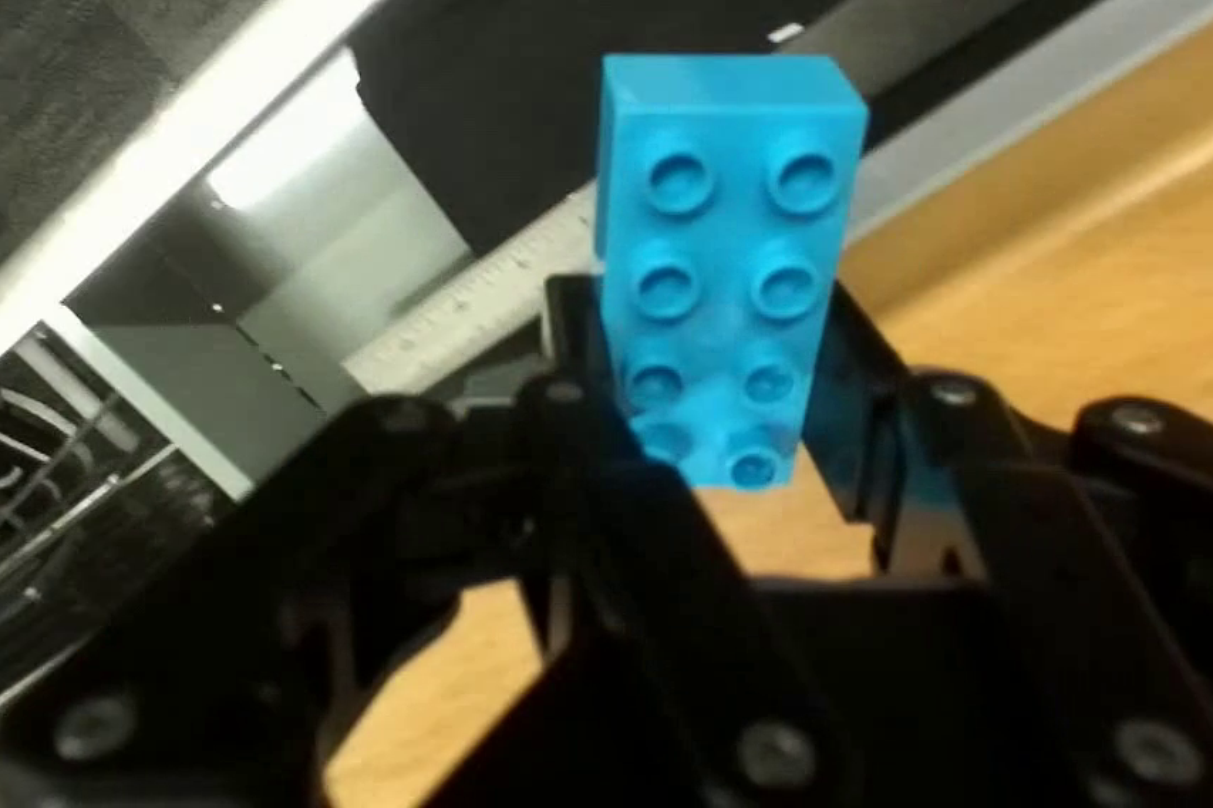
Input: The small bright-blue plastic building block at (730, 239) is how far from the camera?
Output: 144 mm from the camera.
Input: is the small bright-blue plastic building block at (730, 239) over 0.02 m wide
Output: yes
